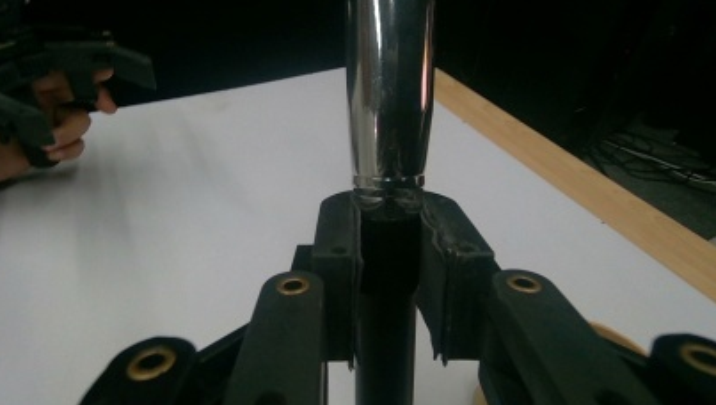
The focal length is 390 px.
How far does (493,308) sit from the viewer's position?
0.068 meters

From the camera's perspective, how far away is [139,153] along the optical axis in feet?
1.322

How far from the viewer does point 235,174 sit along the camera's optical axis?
38.8 centimetres

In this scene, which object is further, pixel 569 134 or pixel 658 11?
pixel 569 134

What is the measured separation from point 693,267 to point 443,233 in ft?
1.333

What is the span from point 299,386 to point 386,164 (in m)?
0.045

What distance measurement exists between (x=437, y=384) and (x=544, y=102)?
152.9 cm

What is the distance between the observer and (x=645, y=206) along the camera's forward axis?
417 mm

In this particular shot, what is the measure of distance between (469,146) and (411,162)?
395 mm

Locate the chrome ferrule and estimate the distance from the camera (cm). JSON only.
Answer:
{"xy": [389, 84], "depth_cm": 7.8}

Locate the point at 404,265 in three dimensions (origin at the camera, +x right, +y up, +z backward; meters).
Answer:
(0.010, -0.014, -0.085)

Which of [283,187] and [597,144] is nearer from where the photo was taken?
[283,187]

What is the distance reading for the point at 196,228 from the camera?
33.3cm

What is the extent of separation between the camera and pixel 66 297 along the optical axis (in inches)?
10.81

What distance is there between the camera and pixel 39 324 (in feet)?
0.847

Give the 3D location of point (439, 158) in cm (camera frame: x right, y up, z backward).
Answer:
(9.1, 4.9, -43.1)

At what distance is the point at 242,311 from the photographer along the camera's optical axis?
277 millimetres

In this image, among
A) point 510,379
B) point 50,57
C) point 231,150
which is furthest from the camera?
point 231,150
